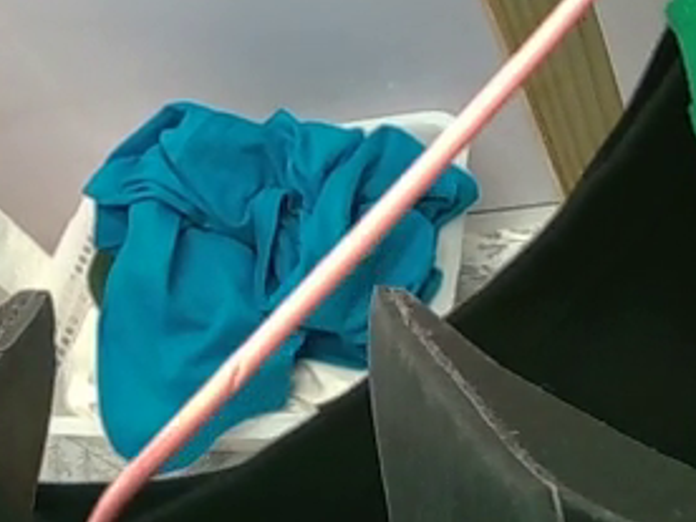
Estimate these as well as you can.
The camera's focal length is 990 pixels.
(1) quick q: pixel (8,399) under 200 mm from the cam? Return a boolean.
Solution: True
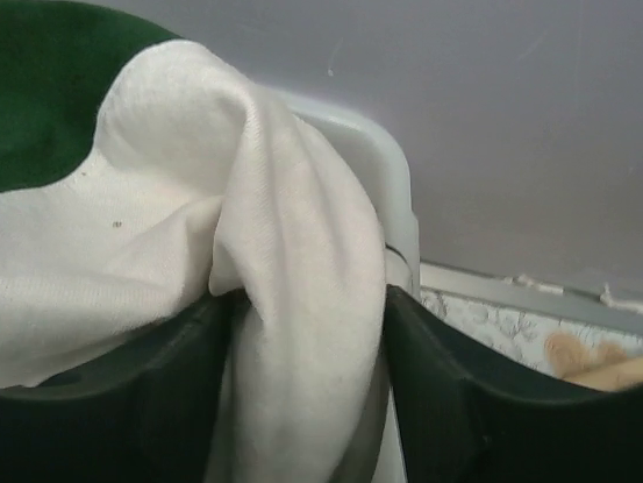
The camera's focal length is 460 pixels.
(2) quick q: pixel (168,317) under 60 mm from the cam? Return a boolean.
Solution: False
